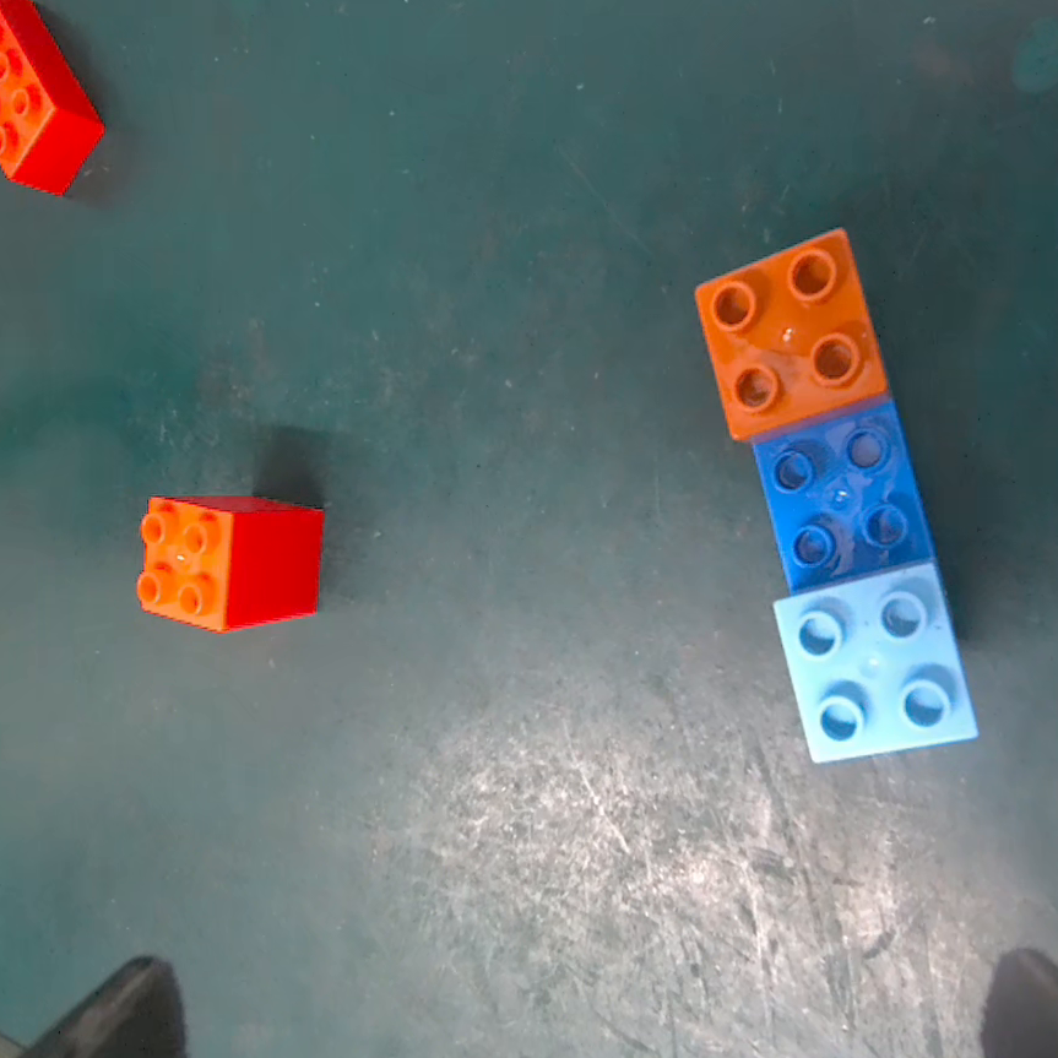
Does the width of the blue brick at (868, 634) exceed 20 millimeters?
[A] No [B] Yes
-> B
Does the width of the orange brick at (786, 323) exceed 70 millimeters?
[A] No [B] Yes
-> A
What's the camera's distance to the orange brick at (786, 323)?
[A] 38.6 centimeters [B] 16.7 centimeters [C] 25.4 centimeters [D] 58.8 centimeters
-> B
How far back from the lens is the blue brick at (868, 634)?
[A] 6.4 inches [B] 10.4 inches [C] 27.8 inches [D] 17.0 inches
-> A
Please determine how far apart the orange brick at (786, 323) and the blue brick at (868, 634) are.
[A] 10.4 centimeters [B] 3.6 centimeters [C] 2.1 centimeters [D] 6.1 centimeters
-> D
